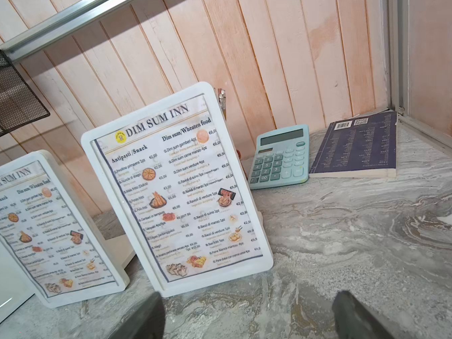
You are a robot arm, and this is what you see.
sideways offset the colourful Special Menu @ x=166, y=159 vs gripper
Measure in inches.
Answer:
left by 4.2 inches
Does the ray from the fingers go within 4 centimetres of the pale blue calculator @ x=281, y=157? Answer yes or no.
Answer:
no
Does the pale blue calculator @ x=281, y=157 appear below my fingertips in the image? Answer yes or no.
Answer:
no
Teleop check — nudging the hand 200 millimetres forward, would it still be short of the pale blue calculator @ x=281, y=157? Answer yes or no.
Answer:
yes
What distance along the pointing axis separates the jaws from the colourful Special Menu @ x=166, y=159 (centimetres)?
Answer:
roughly 18.9 centimetres
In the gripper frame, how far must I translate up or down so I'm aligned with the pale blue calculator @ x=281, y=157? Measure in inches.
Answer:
down by 3.3 inches
